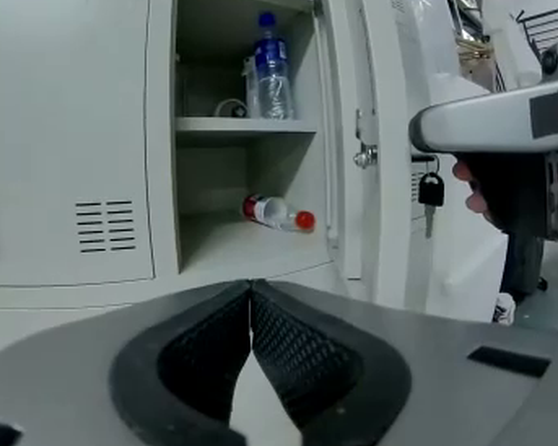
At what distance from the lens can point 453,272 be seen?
59.5cm

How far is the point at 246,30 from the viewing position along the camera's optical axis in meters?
0.418

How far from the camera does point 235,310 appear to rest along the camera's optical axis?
10.0 cm

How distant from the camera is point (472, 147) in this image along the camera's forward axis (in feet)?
0.351

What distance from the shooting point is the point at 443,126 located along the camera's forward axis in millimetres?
112

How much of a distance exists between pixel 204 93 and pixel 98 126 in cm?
45.8

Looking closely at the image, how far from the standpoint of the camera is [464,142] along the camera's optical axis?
10.8 cm

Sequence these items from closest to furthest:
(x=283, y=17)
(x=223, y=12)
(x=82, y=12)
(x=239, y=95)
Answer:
1. (x=82, y=12)
2. (x=223, y=12)
3. (x=283, y=17)
4. (x=239, y=95)

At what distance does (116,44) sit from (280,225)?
0.430 metres

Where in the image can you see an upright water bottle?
(270, 65)

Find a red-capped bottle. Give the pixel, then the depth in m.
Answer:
(279,215), 0.547 m

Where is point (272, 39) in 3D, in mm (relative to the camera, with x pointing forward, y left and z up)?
(374, 4, 336)

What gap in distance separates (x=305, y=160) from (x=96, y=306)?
1.375 ft

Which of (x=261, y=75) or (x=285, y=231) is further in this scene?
(x=285, y=231)

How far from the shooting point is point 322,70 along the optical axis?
0.351 meters

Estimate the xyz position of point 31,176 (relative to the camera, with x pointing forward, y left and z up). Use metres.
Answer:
(0.194, 0.276, 0.036)

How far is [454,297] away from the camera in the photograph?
59.4 centimetres

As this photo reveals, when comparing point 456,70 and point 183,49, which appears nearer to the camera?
point 183,49

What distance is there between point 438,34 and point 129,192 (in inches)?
39.19
